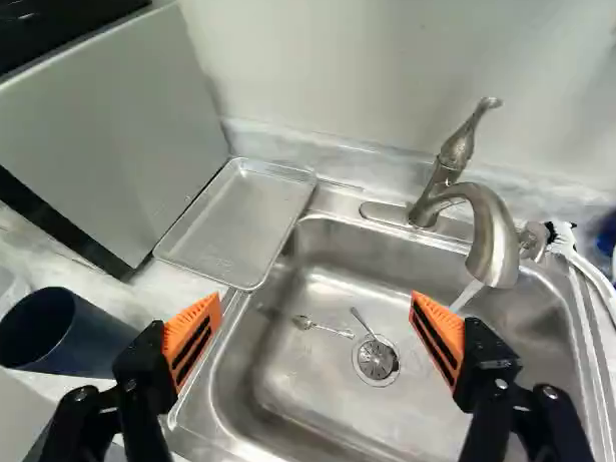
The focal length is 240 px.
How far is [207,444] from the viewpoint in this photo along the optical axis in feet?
1.023

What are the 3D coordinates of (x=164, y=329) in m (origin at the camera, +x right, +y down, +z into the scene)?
(-0.079, 0.054, 0.130)

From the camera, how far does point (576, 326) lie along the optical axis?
373 mm

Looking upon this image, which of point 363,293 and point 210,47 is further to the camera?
point 363,293

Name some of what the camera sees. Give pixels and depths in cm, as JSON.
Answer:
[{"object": "spoon", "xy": [323, 326], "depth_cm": 59.8}, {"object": "drain", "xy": [377, 361], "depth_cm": 54.8}, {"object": "sink", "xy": [293, 394], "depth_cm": 50.8}]

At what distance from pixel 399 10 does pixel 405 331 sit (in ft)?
2.056

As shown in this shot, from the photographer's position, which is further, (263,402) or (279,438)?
(263,402)

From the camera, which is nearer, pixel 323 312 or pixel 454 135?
pixel 454 135

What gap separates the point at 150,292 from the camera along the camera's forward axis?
445 millimetres

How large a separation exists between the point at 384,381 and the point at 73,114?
70.7cm

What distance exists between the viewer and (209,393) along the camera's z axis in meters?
0.348

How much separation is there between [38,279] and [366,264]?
69.0 cm

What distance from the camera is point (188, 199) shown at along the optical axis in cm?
52.3

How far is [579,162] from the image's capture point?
0.417 meters

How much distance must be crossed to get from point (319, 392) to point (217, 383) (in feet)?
0.843

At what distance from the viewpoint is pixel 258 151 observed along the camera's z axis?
2.050 feet

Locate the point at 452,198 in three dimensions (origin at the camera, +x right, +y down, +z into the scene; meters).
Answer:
(0.221, -0.049, 0.363)

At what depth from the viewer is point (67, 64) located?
28.2 centimetres
